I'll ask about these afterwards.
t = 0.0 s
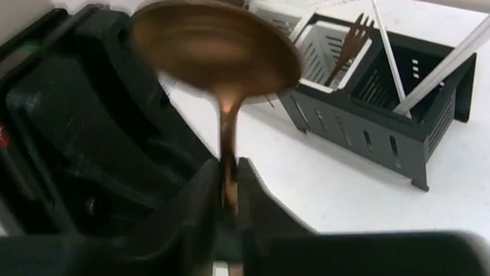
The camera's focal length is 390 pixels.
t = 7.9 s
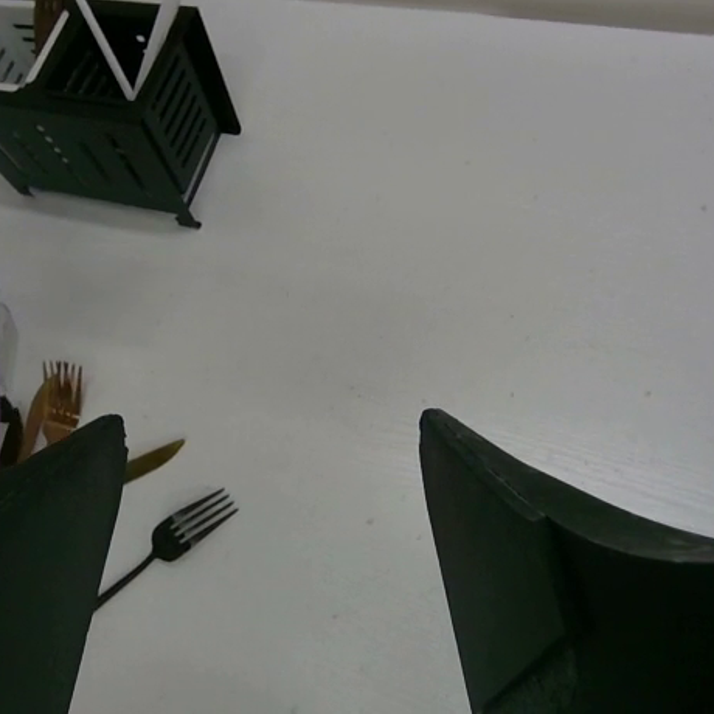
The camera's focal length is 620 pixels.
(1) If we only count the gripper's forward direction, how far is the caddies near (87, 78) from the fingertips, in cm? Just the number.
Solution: 37.5
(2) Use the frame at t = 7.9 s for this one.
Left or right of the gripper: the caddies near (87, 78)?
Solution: left
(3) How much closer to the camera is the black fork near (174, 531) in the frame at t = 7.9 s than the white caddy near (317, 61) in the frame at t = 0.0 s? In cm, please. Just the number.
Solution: 8.8
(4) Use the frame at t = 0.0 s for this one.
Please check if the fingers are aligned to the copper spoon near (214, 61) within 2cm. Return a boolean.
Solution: False
